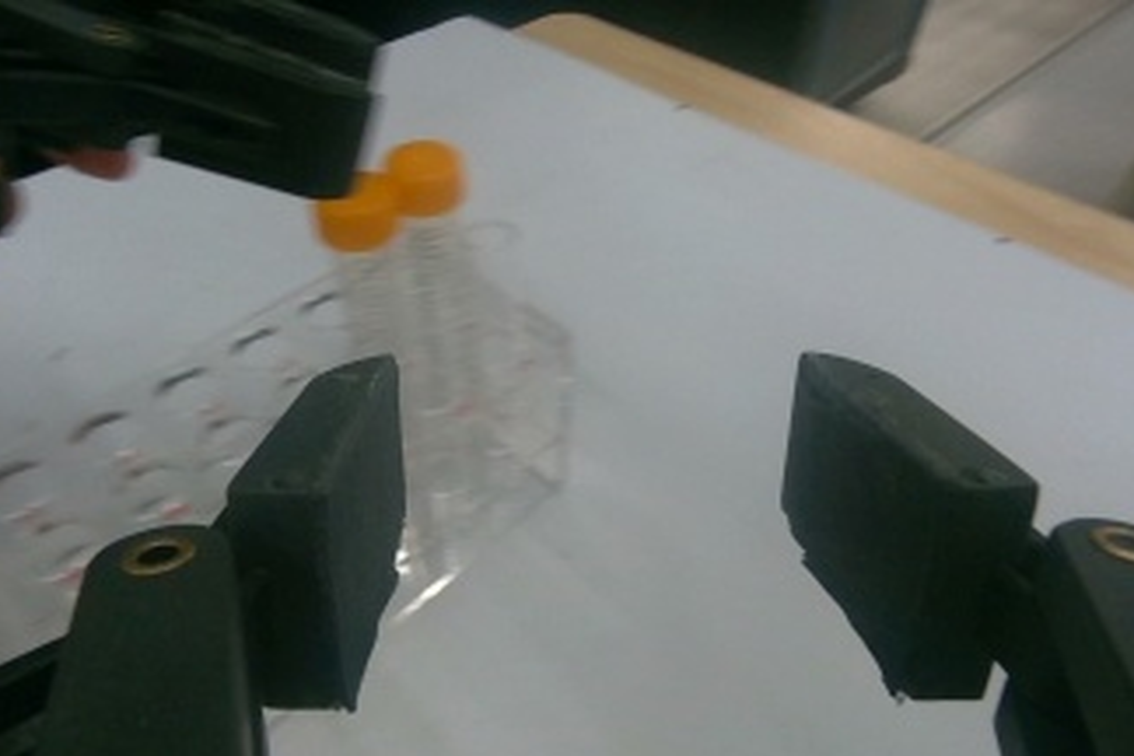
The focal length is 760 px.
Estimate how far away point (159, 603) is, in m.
0.063
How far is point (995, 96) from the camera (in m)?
1.963
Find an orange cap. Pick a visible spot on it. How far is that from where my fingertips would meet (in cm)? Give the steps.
Where the fingertips would meet: at (602, 464), depth ≈ 11.2 cm
Orange cap: at (425, 166), depth ≈ 19.3 cm
Ahead = object depth − fingertip depth = 19.3 − 11.2 = 8.1 cm
Right of the fingertips ≈ -3.8 cm
Down from the fingertips ≈ -7.1 cm
Straight-line distance = √(ahead² + right² + down²) = √(8.1² + (-3.8)² + (-7.1)²) = 11.4 cm
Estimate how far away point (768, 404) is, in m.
0.303
